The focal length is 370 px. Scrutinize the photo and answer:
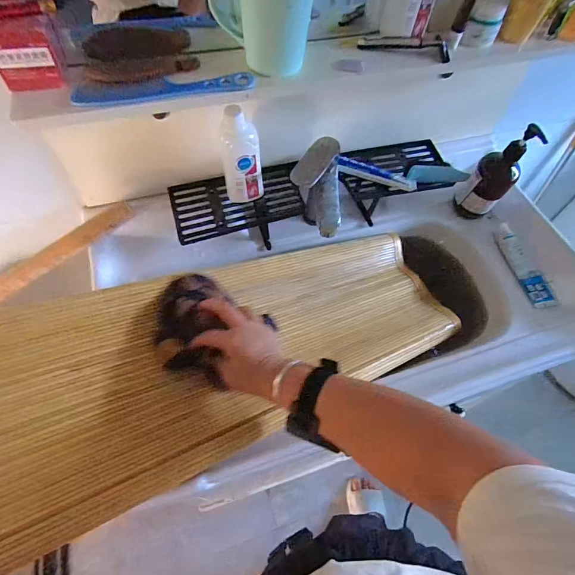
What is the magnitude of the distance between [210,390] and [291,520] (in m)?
0.821

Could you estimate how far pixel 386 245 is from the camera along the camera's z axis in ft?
2.368

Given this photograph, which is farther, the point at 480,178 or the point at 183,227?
the point at 480,178

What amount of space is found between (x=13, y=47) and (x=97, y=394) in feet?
1.256

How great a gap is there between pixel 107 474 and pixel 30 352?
0.168 m

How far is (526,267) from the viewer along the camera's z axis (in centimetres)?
67.8

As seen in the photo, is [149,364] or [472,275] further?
[472,275]

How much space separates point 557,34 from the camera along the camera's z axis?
564mm

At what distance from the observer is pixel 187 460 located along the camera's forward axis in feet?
1.424

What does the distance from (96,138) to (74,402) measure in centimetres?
38.3

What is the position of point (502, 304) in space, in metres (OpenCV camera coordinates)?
(0.377, 0.030, 0.649)

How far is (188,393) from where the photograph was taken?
1.504ft

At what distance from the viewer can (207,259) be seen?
67.0cm

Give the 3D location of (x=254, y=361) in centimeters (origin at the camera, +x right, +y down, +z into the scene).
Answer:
(-3.9, 8.7, 43.9)

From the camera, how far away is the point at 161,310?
48.4 centimetres

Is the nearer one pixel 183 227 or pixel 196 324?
pixel 196 324

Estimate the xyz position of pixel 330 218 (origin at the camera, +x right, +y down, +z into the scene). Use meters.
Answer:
(0.066, -0.107, 0.570)

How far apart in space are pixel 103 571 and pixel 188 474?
0.862 m

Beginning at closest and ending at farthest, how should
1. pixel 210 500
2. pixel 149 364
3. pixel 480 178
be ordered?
pixel 149 364 < pixel 480 178 < pixel 210 500

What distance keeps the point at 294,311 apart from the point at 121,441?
0.306 metres

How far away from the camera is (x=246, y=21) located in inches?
16.79

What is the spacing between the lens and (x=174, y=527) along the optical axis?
1053 millimetres

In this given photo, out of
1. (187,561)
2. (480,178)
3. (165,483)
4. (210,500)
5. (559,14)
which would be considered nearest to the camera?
(165,483)
